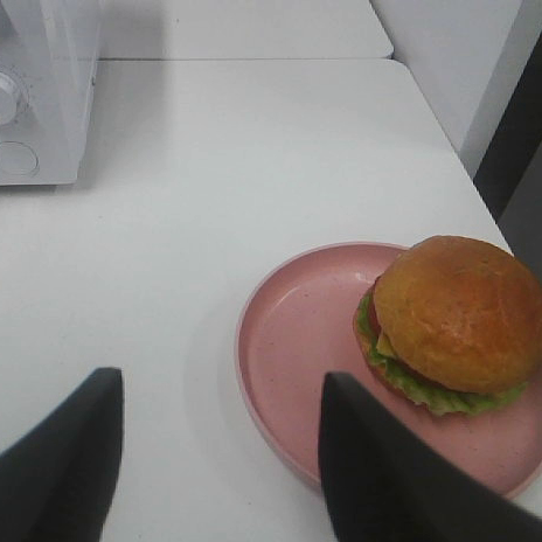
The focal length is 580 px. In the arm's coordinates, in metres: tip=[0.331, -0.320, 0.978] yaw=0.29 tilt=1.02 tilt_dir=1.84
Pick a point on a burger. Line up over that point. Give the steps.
Burger: at (454, 322)
Spot straight below the gripper: below the image
Offset right in the image ~ 0.140 m
Offset up in the image ~ 0.124 m
Image right, in the arm's axes = (cos(yaw), sin(yaw)) = (cos(0.29), sin(0.29)) = (0.958, 0.286)
Image up, in the arm's axes = (-sin(yaw), cos(yaw)) = (-0.286, 0.958)
Move = offset right * image right + offset up * image up = 0.140 * (0.958, 0.286) + 0.124 * (-0.286, 0.958) = (0.099, 0.159) m
New position = tip + move = (0.331, -0.320) + (0.099, 0.159) = (0.430, -0.161) m
Length of the move = sqrt(0.099**2 + 0.159**2) = 0.187 m
Lined up before moving (within 0.02 m)? 0.187 >= 0.02, so no
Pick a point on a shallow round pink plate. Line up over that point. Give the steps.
Shallow round pink plate: at (292, 349)
Spot straight below the gripper: below the image
Offset right in the image ~ 0.062 m
Offset up in the image ~ 0.149 m
Image right, in the arm's axes = (cos(yaw), sin(yaw)) = (cos(0.29), sin(0.29)) = (0.958, 0.286)
Image up, in the arm's axes = (-sin(yaw), cos(yaw)) = (-0.286, 0.958)
Move = offset right * image right + offset up * image up = 0.062 * (0.958, 0.286) + 0.149 * (-0.286, 0.958) = (0.017, 0.160) m
New position = tip + move = (0.331, -0.320) + (0.017, 0.160) = (0.348, -0.160) m
Length of the move = sqrt(0.017**2 + 0.160**2) = 0.161 m
Lined up before moving (within 0.02 m)? 0.161 >= 0.02, so no
